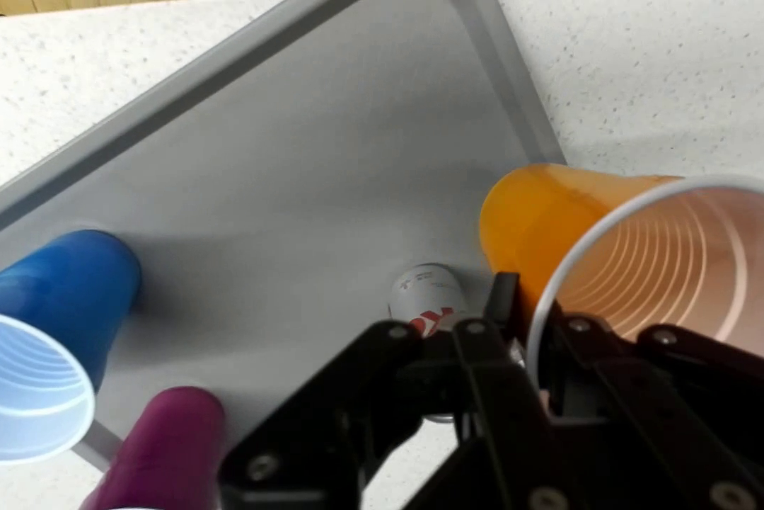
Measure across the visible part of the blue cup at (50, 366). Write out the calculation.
Real span ≈ 12.1 cm
Endpoints: (50, 241), (50, 455)
Span in pixels = 455 - 241 = 214 px
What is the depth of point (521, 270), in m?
0.164
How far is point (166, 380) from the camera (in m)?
0.389
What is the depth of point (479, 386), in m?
0.096
